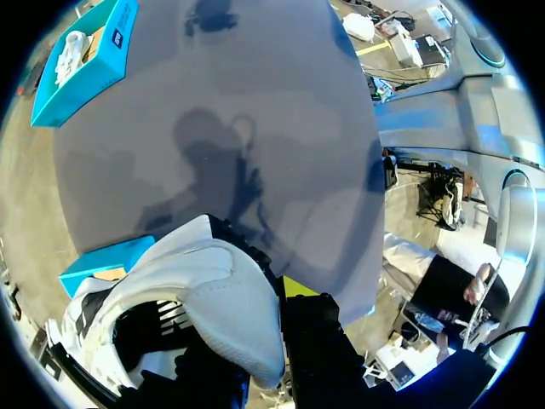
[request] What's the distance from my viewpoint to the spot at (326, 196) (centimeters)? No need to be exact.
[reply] Close to 43 cm.
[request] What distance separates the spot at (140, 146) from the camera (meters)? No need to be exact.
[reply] Roughly 0.30 m.
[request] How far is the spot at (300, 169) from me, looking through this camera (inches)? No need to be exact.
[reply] 16 in or so.
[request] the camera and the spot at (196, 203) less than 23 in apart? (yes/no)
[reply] yes
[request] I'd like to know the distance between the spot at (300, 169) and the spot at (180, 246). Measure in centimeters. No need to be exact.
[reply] That's roughly 34 cm.
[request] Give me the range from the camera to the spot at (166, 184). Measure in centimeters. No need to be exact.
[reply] It's about 33 cm away.
